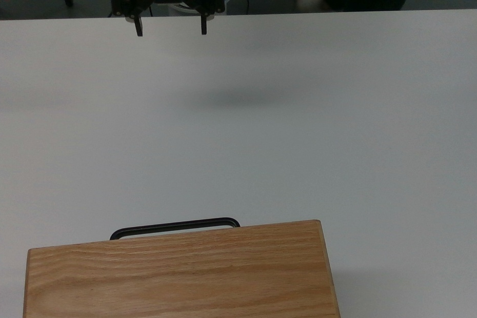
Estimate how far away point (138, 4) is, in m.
0.606
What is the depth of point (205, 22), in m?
0.659
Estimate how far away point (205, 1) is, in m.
0.635
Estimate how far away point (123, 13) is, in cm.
63.1
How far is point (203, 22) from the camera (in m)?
0.653
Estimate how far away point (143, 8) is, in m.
0.612
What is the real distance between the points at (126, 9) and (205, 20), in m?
0.111
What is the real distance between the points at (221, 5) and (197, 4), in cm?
3.4
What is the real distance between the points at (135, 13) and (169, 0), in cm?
5.2
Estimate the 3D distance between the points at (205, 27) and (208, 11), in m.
0.038
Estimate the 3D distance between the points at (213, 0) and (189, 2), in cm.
3.3
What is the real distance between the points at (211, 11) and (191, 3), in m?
0.038
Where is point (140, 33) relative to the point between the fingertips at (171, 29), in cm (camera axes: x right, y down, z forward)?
-4.4, 0.9, -1.3
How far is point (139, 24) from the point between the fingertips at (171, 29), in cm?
4.9
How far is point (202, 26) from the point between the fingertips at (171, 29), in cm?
5.0
